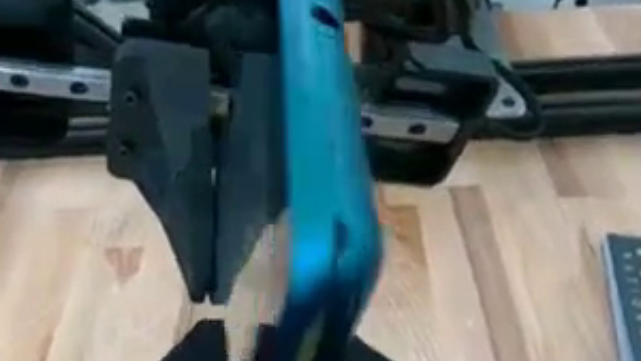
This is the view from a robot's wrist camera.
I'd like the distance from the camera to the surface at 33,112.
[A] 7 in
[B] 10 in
[B]
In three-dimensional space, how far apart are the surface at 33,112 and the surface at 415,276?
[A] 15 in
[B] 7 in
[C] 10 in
[C]
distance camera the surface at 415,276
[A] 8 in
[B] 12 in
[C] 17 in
[C]
